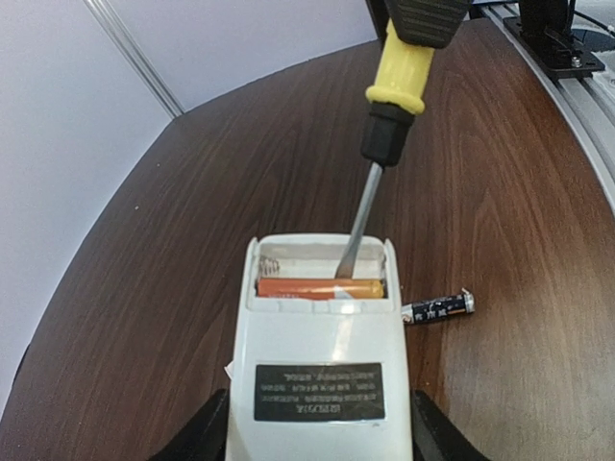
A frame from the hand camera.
more remote of the spot at column 287, row 13 and the spot at column 274, row 172 = the spot at column 287, row 13
camera depth of the spot at column 462, row 406 = 13 cm
measured depth of the spot at column 330, row 44 = 54 cm
depth at the spot at column 452, row 199 = 21 cm
the spot at column 432, row 334 depth (from camera) = 16 cm
the spot at column 559, row 337 z-depth = 12 cm
